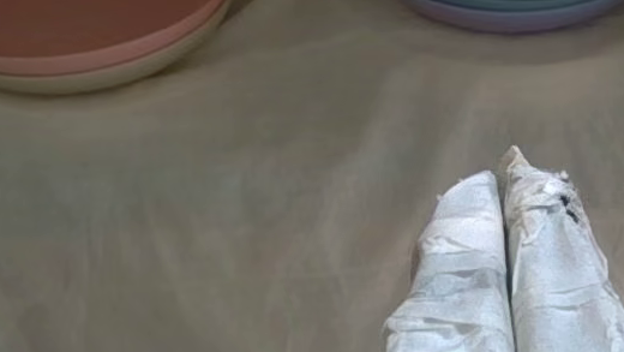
lens-to-point at (376, 131) distance (meters):
0.459
distance from camera to the point at (165, 225) (meters):
0.484
measured depth of the point at (280, 150) (meters):
0.462
further back: the point at (577, 99) or the point at (40, 344):
point at (40, 344)
